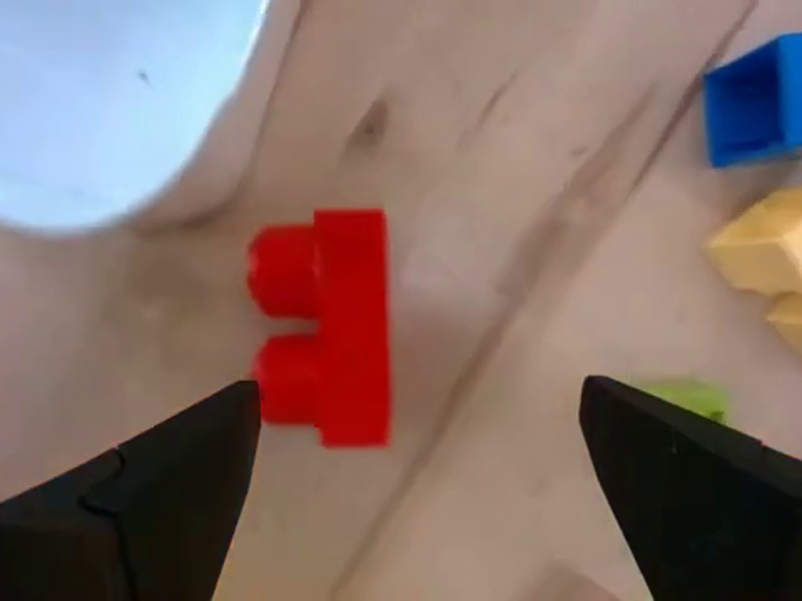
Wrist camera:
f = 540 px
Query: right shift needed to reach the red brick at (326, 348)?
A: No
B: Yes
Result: A
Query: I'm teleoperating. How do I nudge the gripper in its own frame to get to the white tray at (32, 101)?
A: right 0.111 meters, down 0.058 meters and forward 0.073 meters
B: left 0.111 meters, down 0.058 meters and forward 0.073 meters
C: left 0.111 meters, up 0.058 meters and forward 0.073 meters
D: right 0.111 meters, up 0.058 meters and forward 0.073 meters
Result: C
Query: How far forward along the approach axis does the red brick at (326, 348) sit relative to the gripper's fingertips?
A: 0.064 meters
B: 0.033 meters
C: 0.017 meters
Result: B
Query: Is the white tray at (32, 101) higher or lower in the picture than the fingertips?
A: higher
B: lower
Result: A
